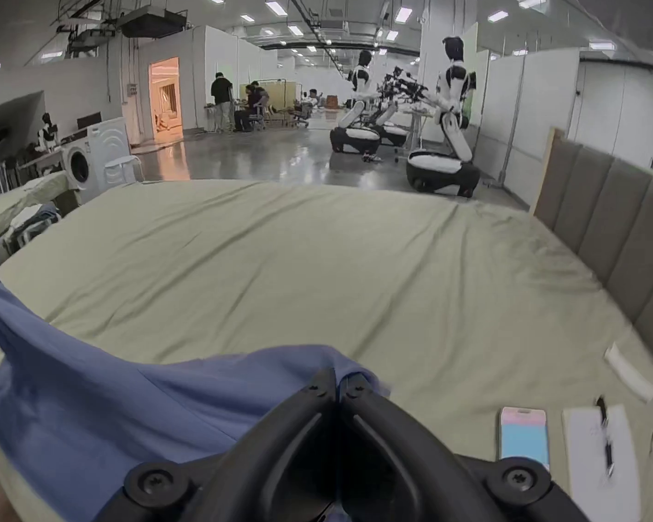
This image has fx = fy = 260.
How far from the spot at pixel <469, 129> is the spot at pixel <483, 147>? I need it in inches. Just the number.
25.0
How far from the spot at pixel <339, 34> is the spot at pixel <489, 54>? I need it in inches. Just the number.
204.4
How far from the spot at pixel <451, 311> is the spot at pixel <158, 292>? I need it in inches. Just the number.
20.7
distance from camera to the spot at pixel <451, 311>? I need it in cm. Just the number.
41.1
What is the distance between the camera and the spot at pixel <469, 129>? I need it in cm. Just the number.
360.7
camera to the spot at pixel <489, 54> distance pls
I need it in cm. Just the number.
260.4
